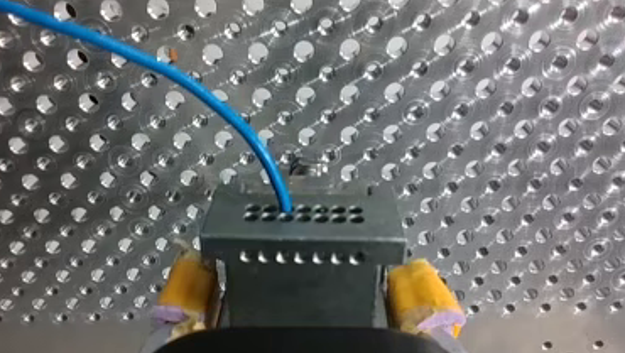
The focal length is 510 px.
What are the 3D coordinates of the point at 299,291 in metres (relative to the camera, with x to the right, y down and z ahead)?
(-0.003, 0.028, 0.121)

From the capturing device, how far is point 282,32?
0.721 feet

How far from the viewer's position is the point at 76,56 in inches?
8.89

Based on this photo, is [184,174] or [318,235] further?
[184,174]

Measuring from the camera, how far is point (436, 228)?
266mm

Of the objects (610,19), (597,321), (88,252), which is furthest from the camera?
(597,321)

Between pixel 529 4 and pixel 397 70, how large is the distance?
0.189 feet

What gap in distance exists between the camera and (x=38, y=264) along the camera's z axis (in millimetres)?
278

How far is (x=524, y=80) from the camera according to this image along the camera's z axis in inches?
9.04

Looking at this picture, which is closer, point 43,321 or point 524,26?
point 524,26

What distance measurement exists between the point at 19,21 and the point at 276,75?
0.367 feet

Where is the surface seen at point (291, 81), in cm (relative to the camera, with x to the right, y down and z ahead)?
(-1.0, -4.2, 23.0)

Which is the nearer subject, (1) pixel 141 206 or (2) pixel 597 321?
(1) pixel 141 206

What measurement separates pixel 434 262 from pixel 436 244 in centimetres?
1.3

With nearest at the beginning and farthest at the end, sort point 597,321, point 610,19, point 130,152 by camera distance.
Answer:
1. point 610,19
2. point 130,152
3. point 597,321

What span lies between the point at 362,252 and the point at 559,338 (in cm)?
24.3

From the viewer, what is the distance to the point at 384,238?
113 millimetres

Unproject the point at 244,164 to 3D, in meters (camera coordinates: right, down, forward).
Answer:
(-0.034, -0.006, 0.250)

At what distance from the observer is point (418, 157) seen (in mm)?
247

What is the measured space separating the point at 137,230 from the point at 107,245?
0.020 metres

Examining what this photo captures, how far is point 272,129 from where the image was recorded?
0.241 metres

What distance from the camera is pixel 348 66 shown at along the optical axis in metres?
0.227

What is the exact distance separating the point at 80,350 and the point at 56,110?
15.8 cm
